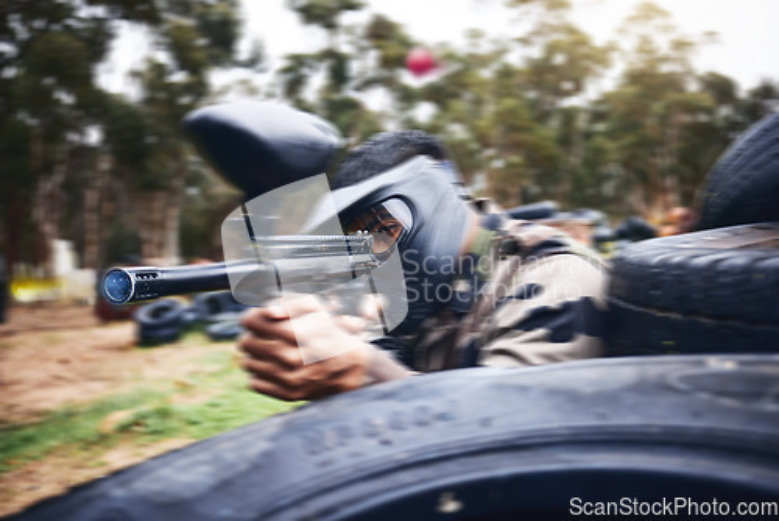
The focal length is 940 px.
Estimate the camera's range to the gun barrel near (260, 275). 1122 mm
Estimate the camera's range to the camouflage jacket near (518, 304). 1262 mm
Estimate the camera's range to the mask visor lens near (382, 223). 1312 mm
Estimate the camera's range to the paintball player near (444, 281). 1358 mm
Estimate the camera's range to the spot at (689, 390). 838 mm
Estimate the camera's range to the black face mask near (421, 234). 1332 mm
